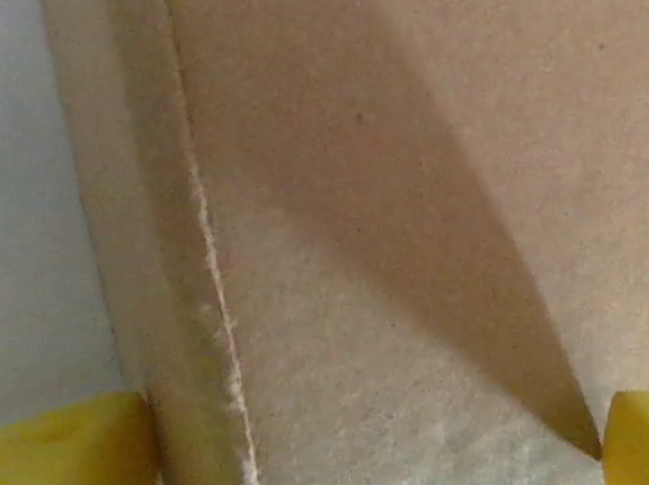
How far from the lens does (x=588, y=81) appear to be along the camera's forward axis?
0.09 m

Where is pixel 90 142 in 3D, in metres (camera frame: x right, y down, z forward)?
(-0.029, -0.013, 0.089)

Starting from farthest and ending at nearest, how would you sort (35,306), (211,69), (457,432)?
1. (35,306)
2. (457,432)
3. (211,69)

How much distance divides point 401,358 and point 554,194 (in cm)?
2.8

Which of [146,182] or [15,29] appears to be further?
[15,29]

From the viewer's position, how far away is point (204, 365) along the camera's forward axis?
7.3 centimetres

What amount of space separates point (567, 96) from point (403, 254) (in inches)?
1.18

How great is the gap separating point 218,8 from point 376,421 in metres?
0.05

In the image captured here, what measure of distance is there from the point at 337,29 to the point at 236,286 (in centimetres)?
2.8

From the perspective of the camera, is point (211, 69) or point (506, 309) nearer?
point (211, 69)

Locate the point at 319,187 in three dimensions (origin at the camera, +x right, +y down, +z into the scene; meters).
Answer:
(-0.001, -0.006, 0.074)

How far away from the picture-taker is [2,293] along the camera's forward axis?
10.5 cm

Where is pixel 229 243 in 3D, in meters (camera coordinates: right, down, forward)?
(-0.009, 0.000, 0.071)

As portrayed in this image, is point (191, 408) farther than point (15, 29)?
No

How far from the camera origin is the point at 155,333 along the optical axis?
8.3 cm

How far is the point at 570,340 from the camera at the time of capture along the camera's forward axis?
92mm

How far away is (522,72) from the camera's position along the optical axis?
0.272 feet

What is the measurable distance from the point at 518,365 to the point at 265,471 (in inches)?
1.33

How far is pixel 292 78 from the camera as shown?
71 millimetres

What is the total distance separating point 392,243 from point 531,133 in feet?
0.08

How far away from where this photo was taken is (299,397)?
0.254 ft

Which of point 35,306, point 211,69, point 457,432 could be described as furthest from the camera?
point 35,306

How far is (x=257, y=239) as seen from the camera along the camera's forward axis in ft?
0.24
